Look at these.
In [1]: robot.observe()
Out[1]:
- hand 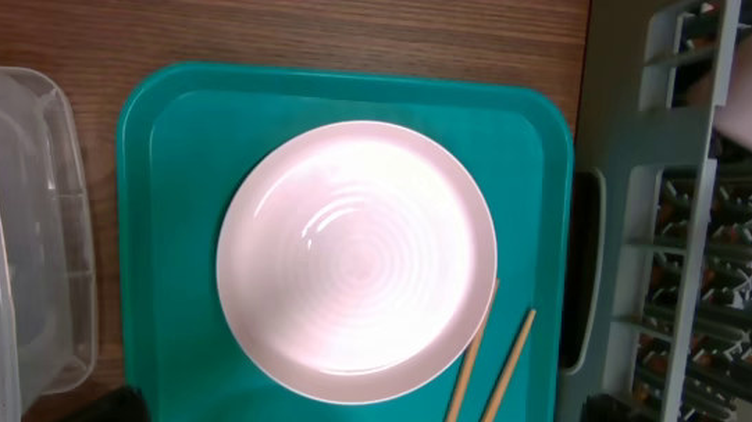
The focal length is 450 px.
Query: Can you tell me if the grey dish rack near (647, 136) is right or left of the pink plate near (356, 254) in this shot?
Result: Right
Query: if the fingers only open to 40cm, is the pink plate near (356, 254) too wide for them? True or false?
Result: False
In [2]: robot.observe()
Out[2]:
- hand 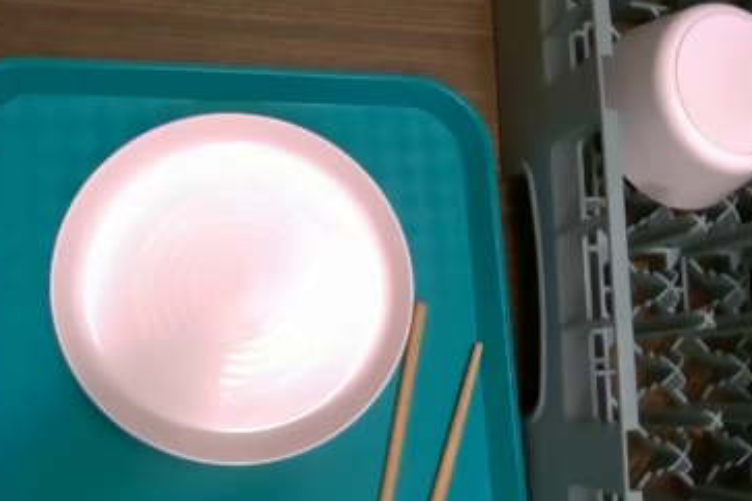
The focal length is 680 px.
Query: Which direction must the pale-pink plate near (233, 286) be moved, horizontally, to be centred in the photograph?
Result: Right
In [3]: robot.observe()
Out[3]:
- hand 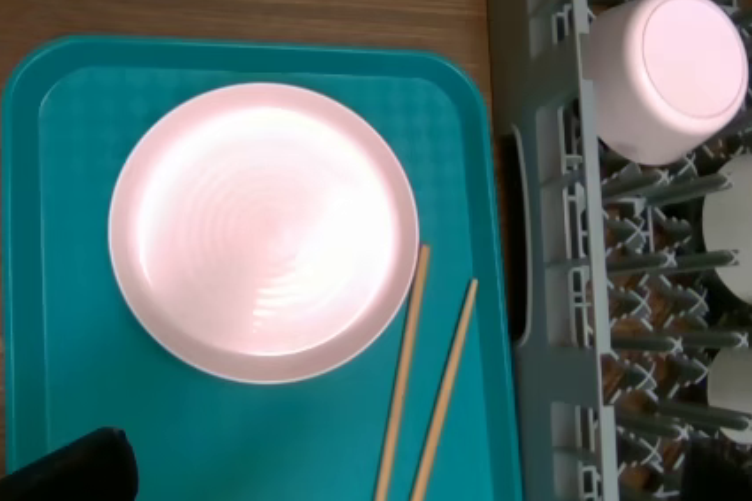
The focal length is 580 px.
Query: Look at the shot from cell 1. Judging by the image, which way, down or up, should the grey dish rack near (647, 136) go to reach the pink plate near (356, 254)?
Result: Down
